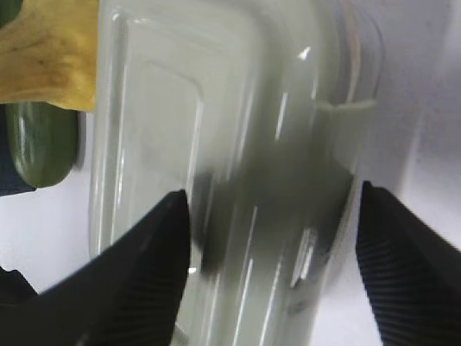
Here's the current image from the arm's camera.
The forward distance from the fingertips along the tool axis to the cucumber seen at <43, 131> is sixteen centimetres.
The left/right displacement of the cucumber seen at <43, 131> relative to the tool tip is fifteen centimetres left.
